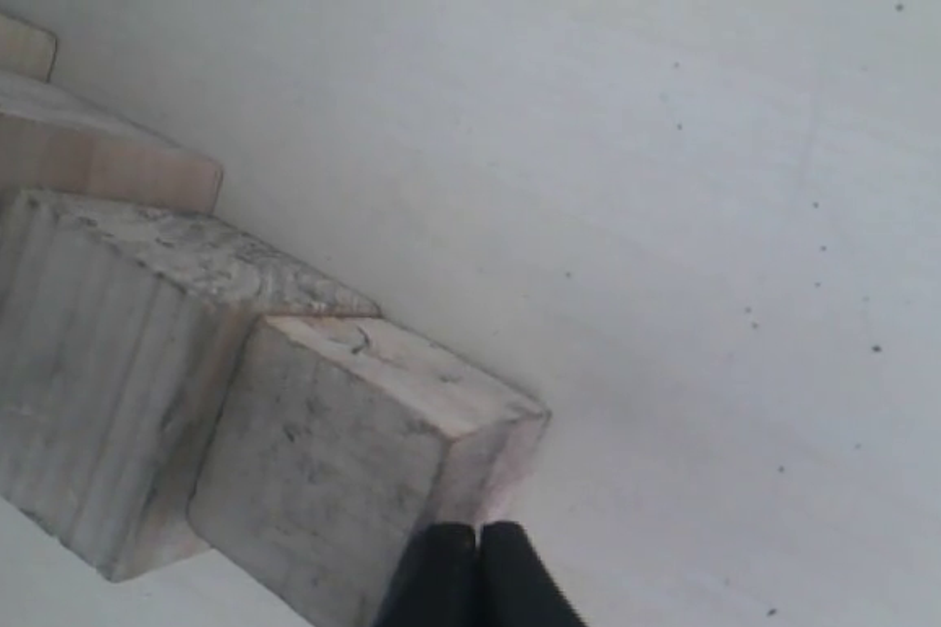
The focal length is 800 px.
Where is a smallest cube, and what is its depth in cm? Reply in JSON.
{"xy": [344, 473], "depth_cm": 11.9}
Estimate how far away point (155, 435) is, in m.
0.12
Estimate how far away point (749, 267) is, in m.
0.13
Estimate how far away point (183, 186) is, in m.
0.17
